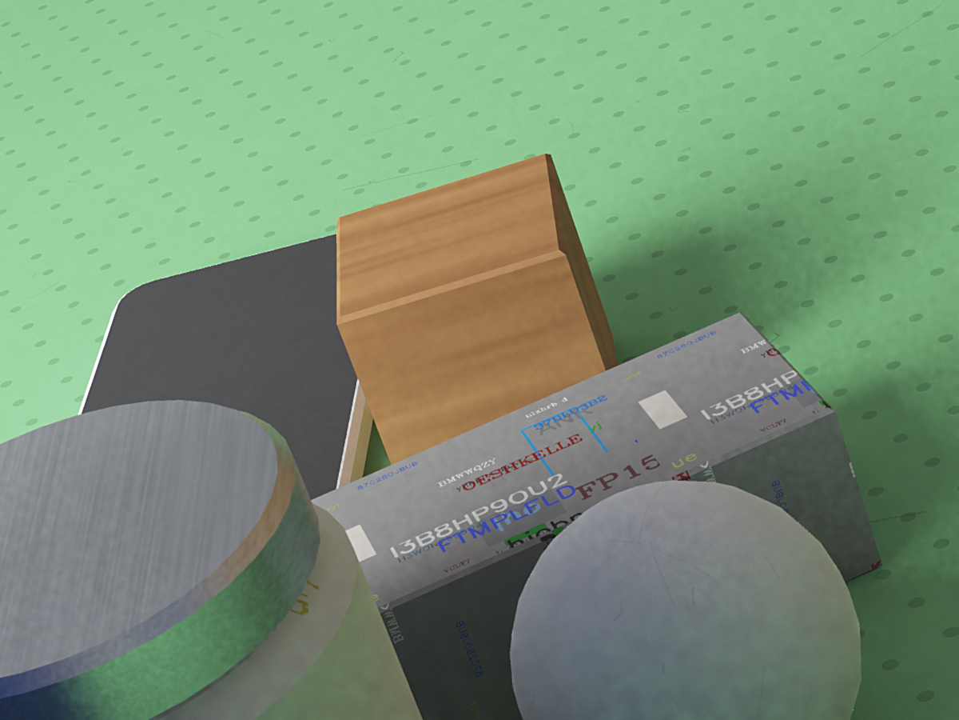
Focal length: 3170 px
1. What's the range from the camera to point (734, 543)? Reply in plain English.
The photo places point (734, 543) at a depth of 0.493 m.
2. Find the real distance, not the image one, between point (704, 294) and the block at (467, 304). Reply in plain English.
Straight-line distance, point (704, 294) to the block at (467, 304): 0.080 m.
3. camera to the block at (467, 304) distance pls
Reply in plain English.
From where the picture was taken, the block at (467, 304) is about 0.614 m away.
